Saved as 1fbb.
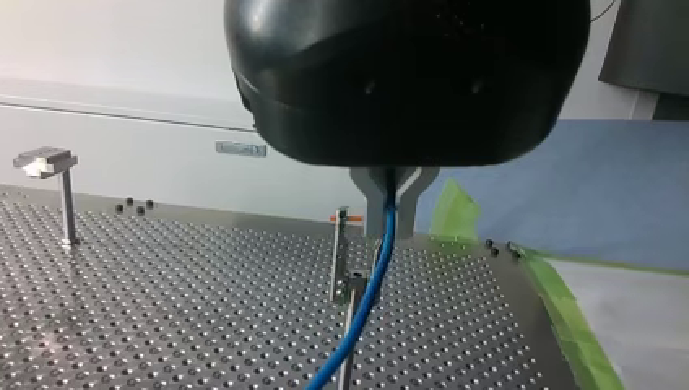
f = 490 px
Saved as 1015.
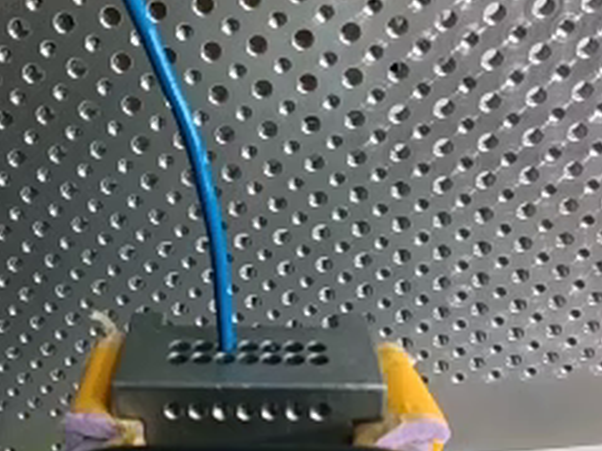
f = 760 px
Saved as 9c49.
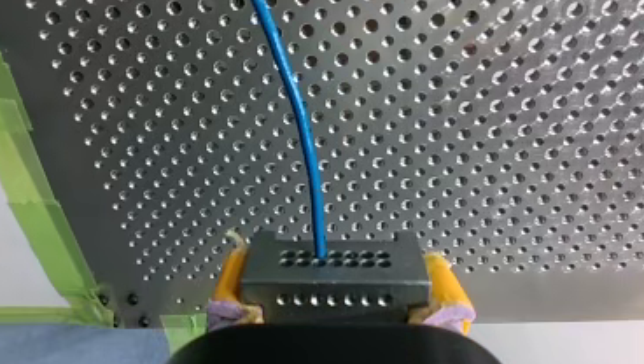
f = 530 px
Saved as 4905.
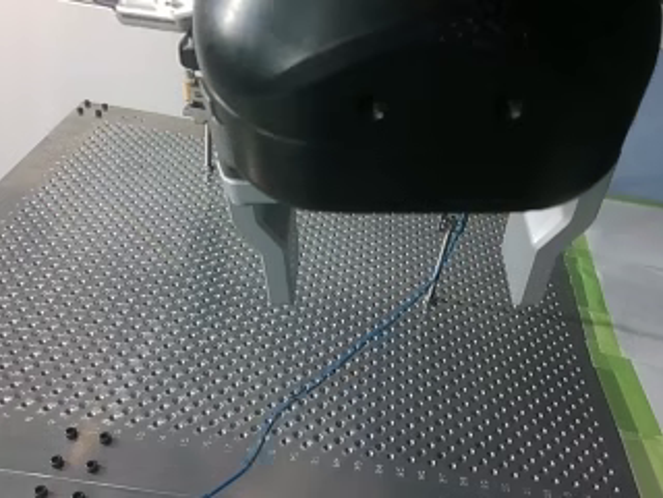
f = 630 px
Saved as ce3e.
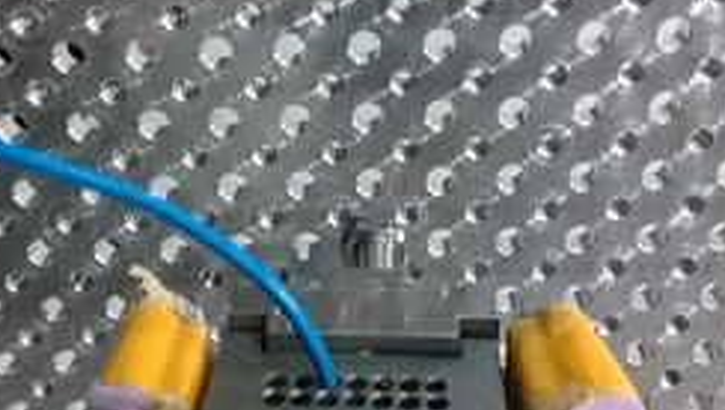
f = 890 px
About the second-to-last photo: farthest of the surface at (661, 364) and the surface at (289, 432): The surface at (661, 364).
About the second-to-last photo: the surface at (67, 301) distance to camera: 70.4 cm.
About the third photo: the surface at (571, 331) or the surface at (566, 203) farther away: The surface at (571, 331).
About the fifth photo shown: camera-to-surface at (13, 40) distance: 24.1 cm.
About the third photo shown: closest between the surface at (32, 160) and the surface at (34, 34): The surface at (34, 34).
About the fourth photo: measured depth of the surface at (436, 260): 86.5 cm.
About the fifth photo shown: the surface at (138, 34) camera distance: 24.0 cm.
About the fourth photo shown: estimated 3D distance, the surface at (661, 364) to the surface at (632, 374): 5.7 cm.
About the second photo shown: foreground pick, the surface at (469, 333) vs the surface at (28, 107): The surface at (28, 107).
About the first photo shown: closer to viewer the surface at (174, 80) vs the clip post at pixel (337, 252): The clip post at pixel (337, 252).
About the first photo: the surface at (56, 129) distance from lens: 118.1 cm.
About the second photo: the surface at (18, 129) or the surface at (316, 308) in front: The surface at (18, 129).
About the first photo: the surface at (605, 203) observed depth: 89.5 cm.
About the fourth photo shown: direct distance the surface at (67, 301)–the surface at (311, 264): 29.1 cm.
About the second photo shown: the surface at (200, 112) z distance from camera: 35.2 cm.
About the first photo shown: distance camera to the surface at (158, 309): 47.6 cm.
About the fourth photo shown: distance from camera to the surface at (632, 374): 72.8 cm.
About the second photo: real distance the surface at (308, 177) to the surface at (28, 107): 13.5 cm.
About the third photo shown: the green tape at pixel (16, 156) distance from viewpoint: 40.5 cm.
